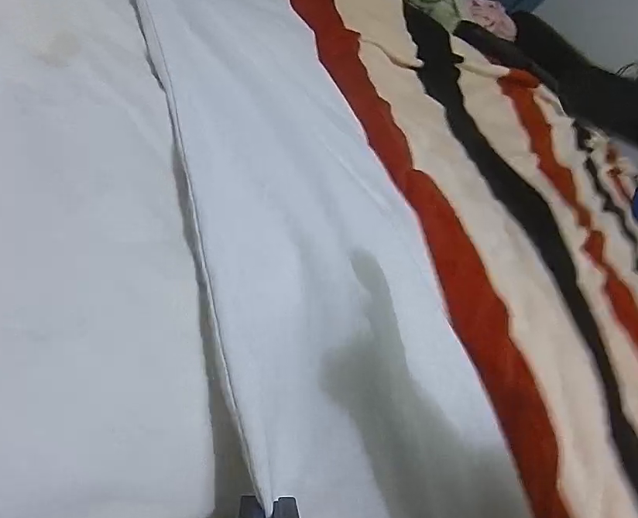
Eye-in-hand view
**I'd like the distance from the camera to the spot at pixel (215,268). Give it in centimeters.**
Roughly 20.4 cm.

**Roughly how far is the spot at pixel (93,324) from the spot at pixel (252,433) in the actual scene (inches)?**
They're about 2.4 in apart.

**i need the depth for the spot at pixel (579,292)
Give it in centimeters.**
About 46.2 cm from the camera.

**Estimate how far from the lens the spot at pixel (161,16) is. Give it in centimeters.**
The camera is 33.3 cm from the spot at pixel (161,16).

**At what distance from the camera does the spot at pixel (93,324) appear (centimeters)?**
The spot at pixel (93,324) sits about 17.0 cm away.

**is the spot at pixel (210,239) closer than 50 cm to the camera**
yes

